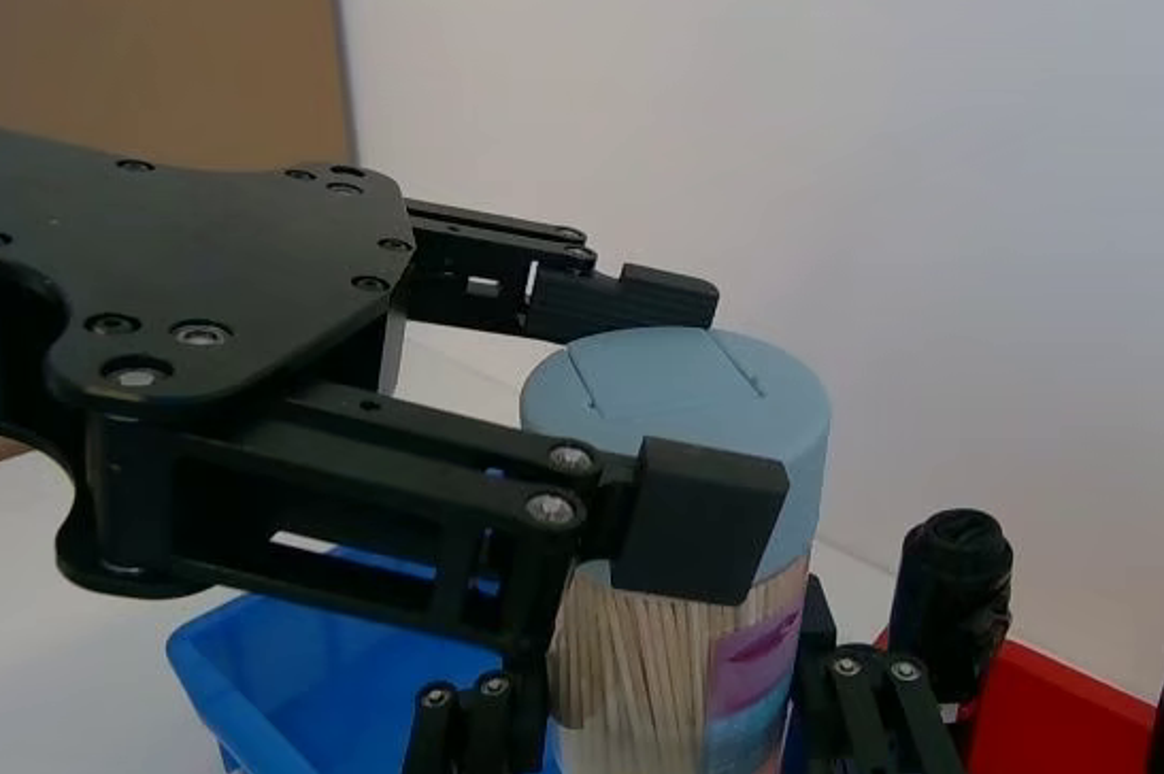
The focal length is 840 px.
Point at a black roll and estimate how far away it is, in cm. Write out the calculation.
Pixel: (950, 615)
Opposite edges: (892, 620), (1003, 638)
Apparent size = sqrt((1003 - 892)^2 + (638 - 620)^2) = 112 px
Actual size: about 3.9 cm
Distance from the camera = focal length * actual size / apparent size = 840 * 3.9 / 112 = 29.2 cm
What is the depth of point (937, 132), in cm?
42.7
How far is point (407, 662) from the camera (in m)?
0.450
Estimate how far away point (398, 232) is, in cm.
13.3
